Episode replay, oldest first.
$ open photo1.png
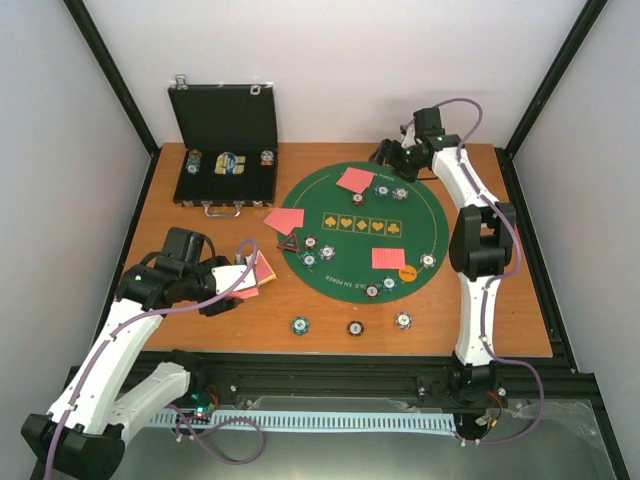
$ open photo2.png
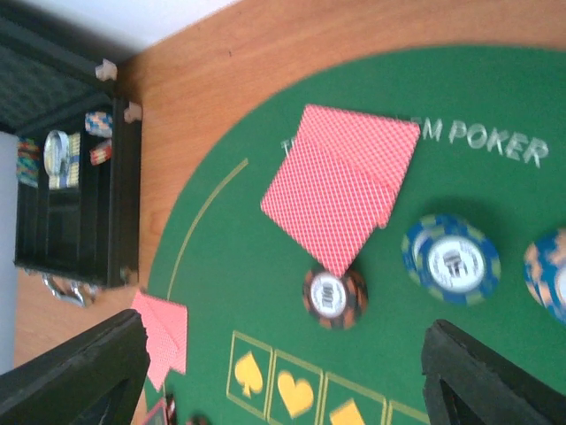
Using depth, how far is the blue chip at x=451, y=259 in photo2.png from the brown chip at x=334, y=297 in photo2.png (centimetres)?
around 7.5 cm
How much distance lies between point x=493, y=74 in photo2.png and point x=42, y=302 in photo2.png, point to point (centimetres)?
around 65.0 cm
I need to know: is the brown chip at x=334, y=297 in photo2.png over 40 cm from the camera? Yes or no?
no
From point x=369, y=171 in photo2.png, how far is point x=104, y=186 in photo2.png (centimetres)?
around 31.4 cm
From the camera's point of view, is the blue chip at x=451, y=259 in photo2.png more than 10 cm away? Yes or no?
yes
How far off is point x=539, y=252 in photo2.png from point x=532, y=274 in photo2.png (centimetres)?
around 1.1 cm
